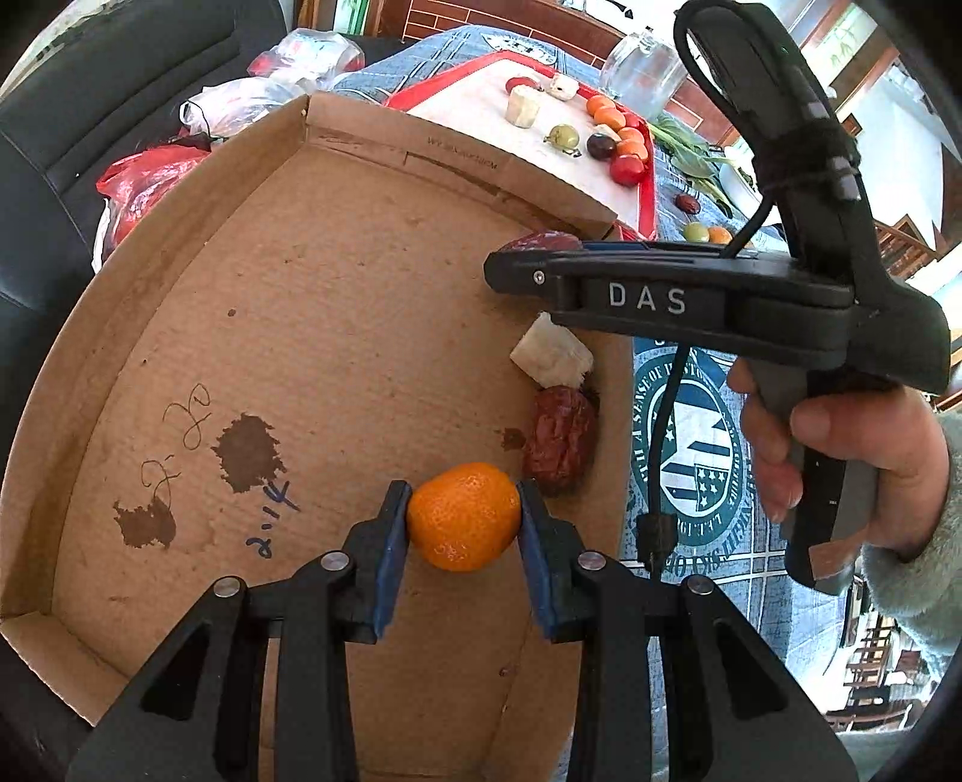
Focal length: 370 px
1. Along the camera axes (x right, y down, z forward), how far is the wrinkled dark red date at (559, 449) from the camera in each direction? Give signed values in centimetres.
3.6, 2.0, 13.4
